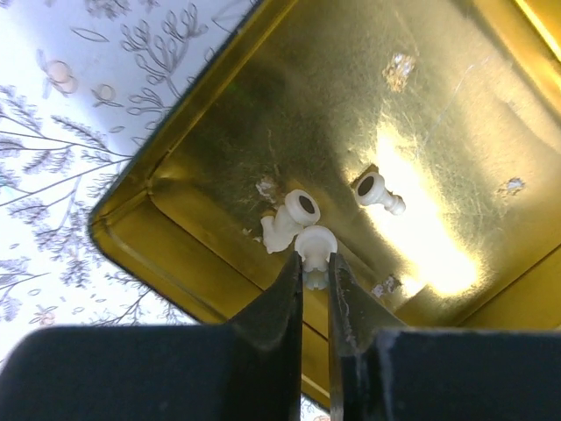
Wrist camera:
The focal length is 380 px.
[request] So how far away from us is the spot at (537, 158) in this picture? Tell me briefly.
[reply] About 161 mm from the camera.
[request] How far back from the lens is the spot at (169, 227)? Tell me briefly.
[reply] Approximately 178 mm.
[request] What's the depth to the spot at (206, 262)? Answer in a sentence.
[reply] Its depth is about 177 mm.
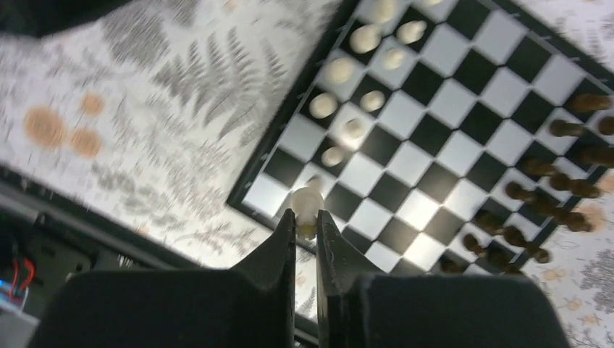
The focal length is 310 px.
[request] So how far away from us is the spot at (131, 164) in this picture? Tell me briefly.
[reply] About 308 mm from the camera.
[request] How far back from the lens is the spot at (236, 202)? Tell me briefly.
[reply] Approximately 298 mm.
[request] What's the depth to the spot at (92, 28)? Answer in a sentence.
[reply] Its depth is about 278 mm.
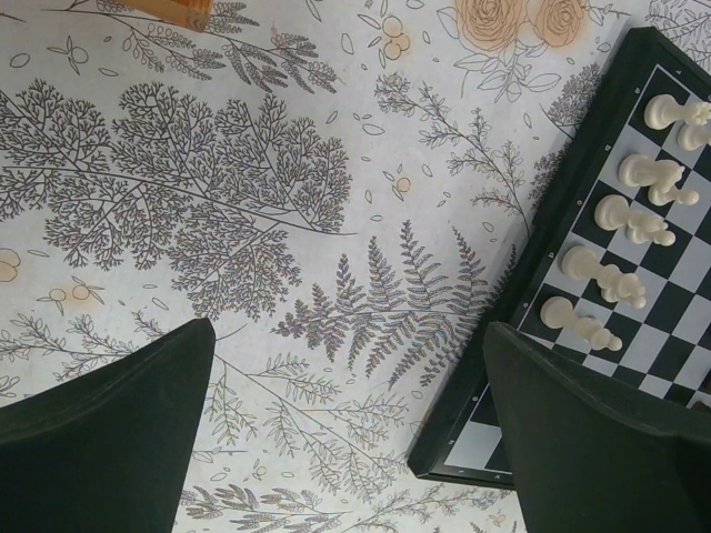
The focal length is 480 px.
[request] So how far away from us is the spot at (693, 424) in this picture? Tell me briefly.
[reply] About 72 mm from the camera.
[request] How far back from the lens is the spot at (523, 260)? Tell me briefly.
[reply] Approximately 271 mm.
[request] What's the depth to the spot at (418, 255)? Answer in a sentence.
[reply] Its depth is about 257 mm.
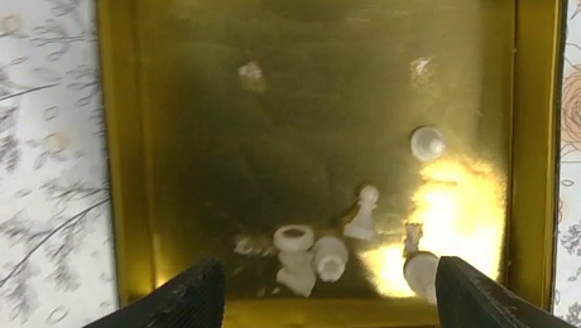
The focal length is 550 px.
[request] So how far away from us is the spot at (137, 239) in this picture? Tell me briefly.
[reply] About 227 mm from the camera.
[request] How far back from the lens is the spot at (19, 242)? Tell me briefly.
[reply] Approximately 263 mm.
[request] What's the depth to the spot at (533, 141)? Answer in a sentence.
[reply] Its depth is about 221 mm.
